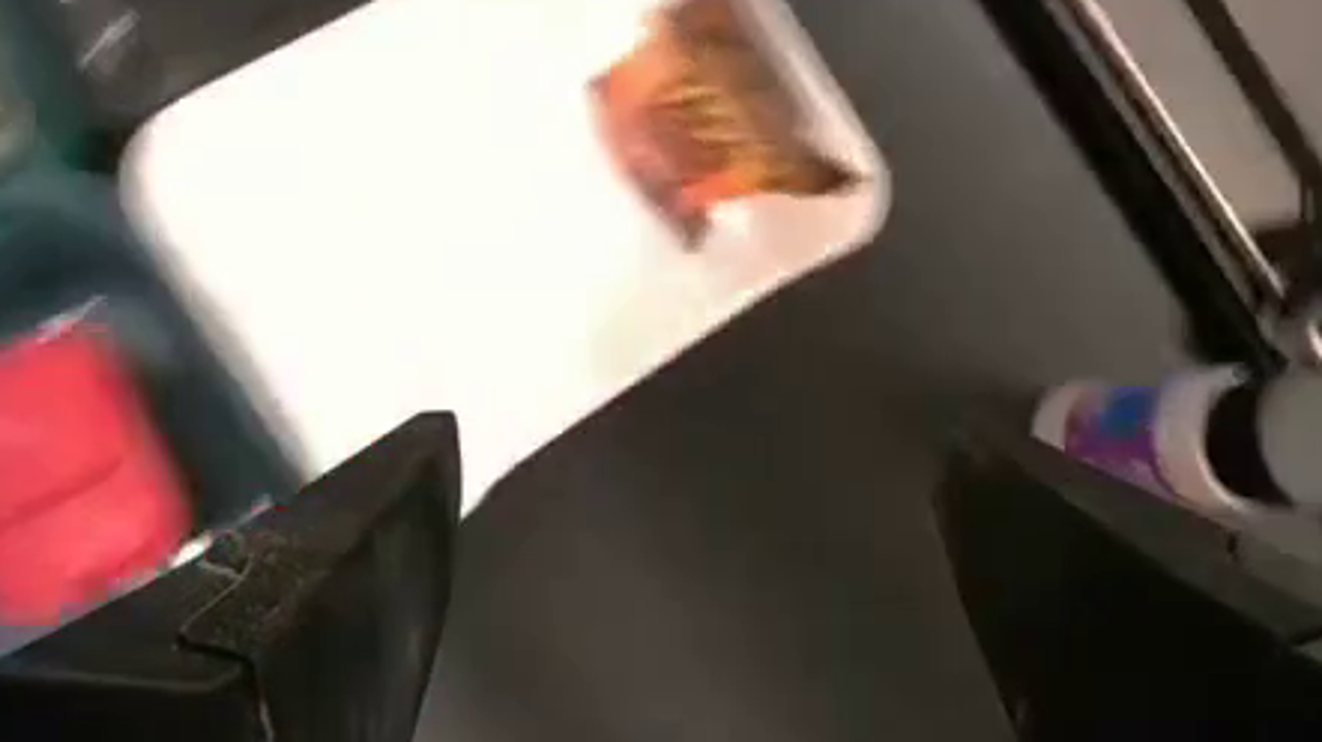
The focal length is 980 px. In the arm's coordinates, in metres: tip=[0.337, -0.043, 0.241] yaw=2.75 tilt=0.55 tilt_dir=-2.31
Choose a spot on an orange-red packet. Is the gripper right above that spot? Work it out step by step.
Orange-red packet: at (707, 79)
Spot straight below the gripper: (531, 453)
Offset right in the image ≈ 0.045 m
Offset up in the image ≈ 0.109 m
Image right, in the arm's axes = (cos(yaw), sin(yaw)) = (cos(2.75), sin(2.75)) = (-0.924, 0.382)
Image up, in the arm's axes = (-sin(yaw), cos(yaw)) = (-0.382, -0.924)
Move = offset right · image right + offset up · image up = 0.045 · (-0.924, 0.382) + 0.109 · (-0.382, -0.924) = (-0.083, -0.084) m
Target = tip + move = (0.337, -0.043) + (-0.083, -0.084) = (0.254, -0.127) m
Distance to move = √((-0.083)² + (-0.084)²) = 0.118 m
Lined up (within 0.02 m)? 0.118 ≥ 0.02, so no
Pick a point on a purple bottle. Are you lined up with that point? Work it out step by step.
Purple bottle: at (1188, 429)
Spot straight below the gripper: (531, 453)
Offset right in the image ≈ 0.228 m
Offset up in the image ≈ 0.009 m
Image right, in the arm's axes = (cos(yaw), sin(yaw)) = (cos(2.75), sin(2.75)) = (-0.924, 0.382)
Image up, in the arm's axes = (-sin(yaw), cos(yaw)) = (-0.382, -0.924)
Move = offset right · image right + offset up · image up = 0.228 · (-0.924, 0.382) + 0.009 · (-0.382, -0.924) = (-0.214, 0.079) m
Target = tip + move = (0.337, -0.043) + (-0.214, 0.079) = (0.123, 0.036) m
Distance to move = √((-0.214)² + 0.079²) = 0.228 m
Lined up (within 0.02 m)? 0.228 ≥ 0.02, so no
